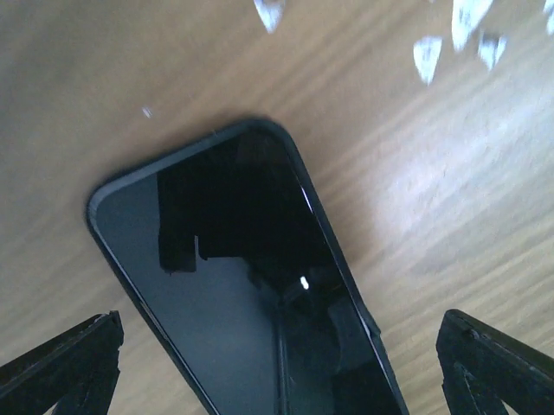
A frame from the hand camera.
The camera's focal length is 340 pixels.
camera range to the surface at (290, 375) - 14 cm
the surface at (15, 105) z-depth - 11 cm
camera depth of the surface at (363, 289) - 13 cm
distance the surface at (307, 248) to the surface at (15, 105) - 11 cm
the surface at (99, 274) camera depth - 13 cm
